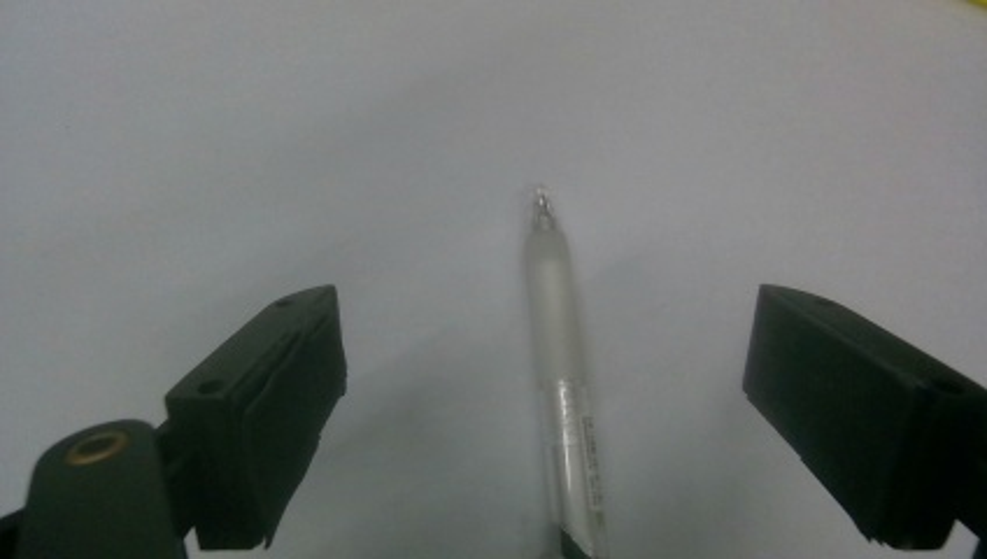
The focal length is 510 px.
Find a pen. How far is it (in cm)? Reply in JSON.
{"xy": [557, 331], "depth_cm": 13.4}
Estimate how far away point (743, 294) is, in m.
0.139
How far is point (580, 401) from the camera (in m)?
0.128
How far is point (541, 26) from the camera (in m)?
0.170
